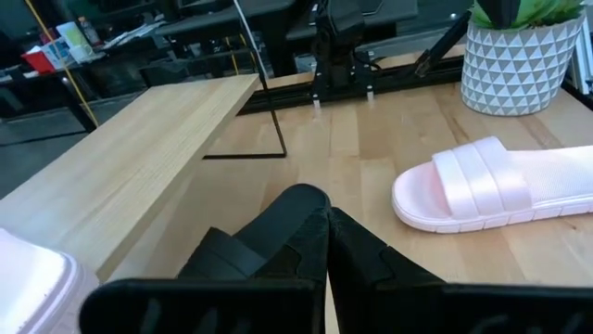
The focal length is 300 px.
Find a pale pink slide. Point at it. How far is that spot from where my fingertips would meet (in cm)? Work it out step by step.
Where the fingertips would meet: pixel (327, 222), depth: about 11.0 cm
Pale pink slide: pixel (486, 186), depth: about 29.9 cm
Forward = object depth - fingertip depth = 29.9 - 11.0 = 18.9 cm
Right of the fingertips: about 17.8 cm
Down from the fingertips: about -0.2 cm
Total distance = sqrt(forward^2 + right^2 + down^2) = sqrt(18.9^2 + 17.8^2 + (-0.2)^2) = 26.0 cm
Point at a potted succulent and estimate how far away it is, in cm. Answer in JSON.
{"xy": [523, 32], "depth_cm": 37.9}
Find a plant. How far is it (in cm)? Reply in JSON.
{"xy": [538, 13], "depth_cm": 37.7}
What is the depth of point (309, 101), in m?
0.632
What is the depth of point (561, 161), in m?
0.338
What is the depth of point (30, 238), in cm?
24.4
